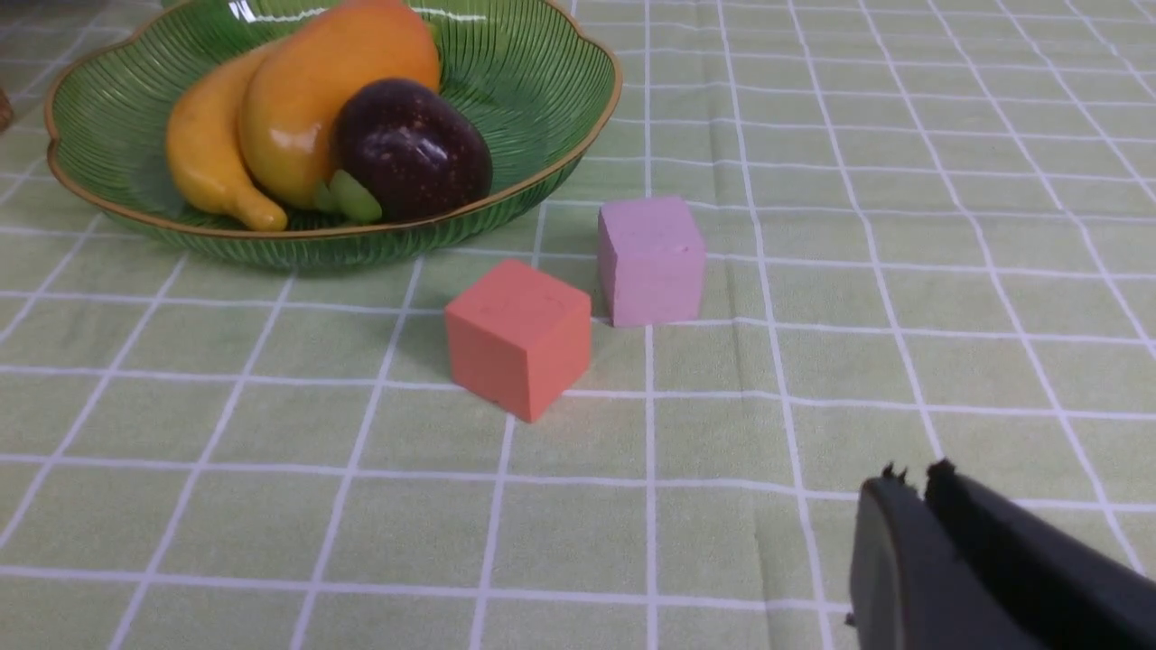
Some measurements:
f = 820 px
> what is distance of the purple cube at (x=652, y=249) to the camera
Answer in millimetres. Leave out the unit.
297
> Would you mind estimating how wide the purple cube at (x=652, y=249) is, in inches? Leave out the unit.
1.6
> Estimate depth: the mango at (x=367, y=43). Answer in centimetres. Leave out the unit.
36.0
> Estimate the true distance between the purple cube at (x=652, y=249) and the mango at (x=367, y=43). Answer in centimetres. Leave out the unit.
16.8
